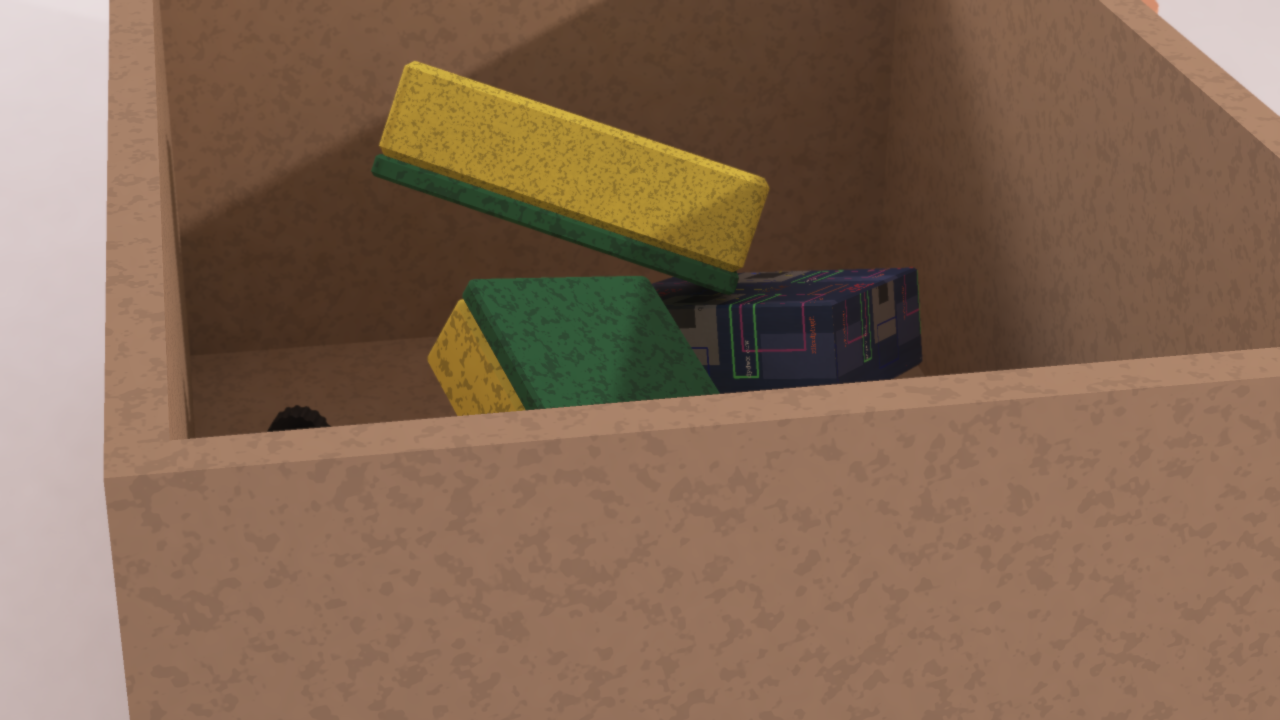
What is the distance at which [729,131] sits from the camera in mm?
778

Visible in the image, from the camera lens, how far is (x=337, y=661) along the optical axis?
403mm

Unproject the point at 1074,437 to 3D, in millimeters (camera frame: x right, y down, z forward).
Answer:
(77, 14, 411)

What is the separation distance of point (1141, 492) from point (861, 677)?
0.061 metres

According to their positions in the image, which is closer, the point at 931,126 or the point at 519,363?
the point at 519,363

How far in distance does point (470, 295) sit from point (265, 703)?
17.3 cm

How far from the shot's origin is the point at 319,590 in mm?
395

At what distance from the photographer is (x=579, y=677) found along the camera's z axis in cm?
41.4

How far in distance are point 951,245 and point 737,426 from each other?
1.144ft

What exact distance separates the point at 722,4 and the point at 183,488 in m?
0.413

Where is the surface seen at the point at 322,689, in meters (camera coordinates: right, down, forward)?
(-0.055, 0.057, 0.405)

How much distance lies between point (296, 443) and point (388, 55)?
1.221ft

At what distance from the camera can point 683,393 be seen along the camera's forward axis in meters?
0.564

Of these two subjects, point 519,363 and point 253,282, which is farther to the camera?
point 253,282

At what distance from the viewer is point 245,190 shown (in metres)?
0.754

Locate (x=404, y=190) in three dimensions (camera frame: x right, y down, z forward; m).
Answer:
(-0.078, -0.056, 0.765)

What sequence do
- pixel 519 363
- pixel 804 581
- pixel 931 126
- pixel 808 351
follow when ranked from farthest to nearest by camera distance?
pixel 931 126
pixel 808 351
pixel 519 363
pixel 804 581

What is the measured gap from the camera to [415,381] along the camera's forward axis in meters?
0.763

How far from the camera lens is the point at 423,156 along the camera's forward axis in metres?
0.606

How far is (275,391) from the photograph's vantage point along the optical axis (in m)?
0.756

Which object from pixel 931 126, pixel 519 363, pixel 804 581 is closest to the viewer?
pixel 804 581

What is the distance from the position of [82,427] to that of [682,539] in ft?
1.253
